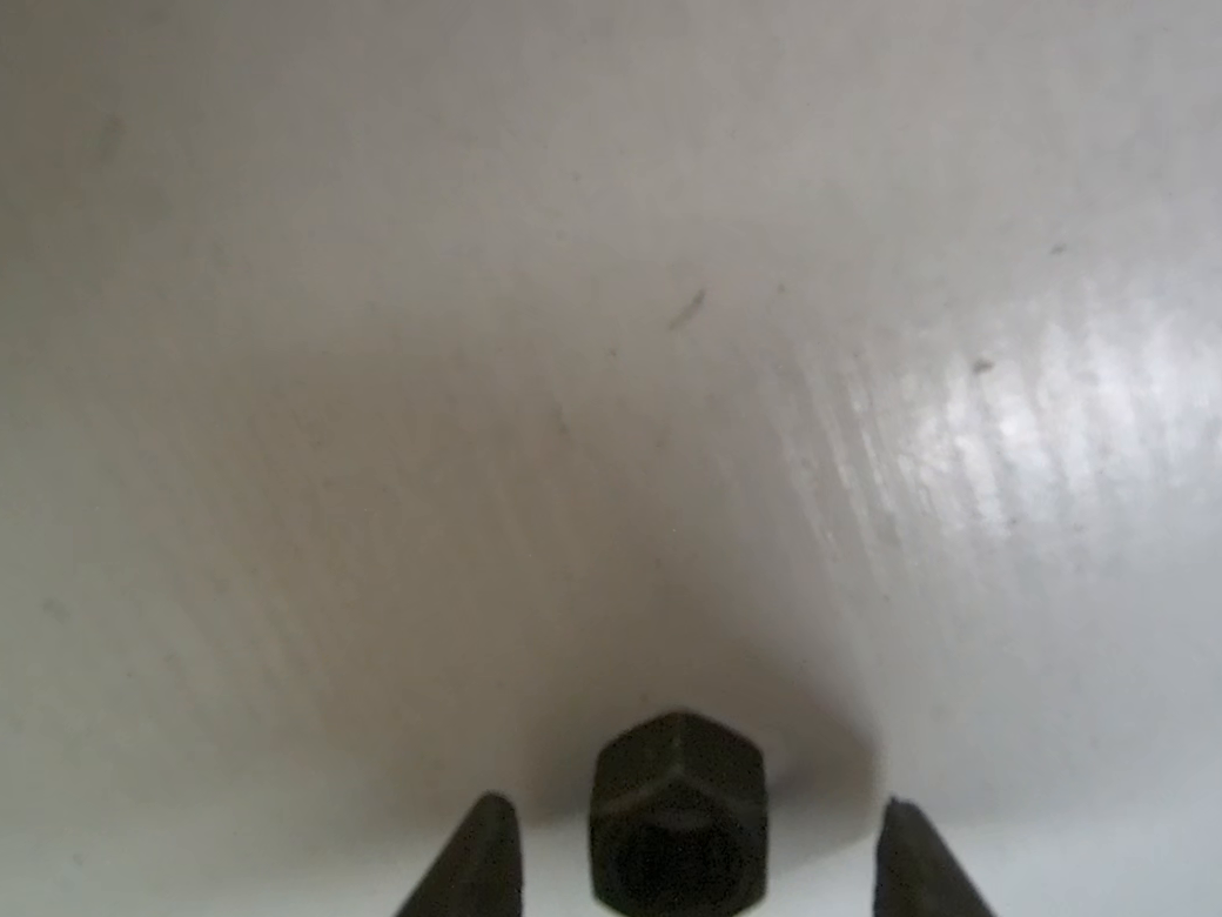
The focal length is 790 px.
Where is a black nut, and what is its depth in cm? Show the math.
Pixel: (675, 827)
Edges: (589, 822), (766, 822)
Span in the image = 766 − 589 = 177 px
Physical span ≈ 2.0 cm
Depth = focal length × physical span ÷ span in the image = 790 × 2.0 ÷ 177 = 8.9 cm
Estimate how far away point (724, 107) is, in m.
0.073
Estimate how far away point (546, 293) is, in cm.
8.0
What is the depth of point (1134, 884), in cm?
10.3
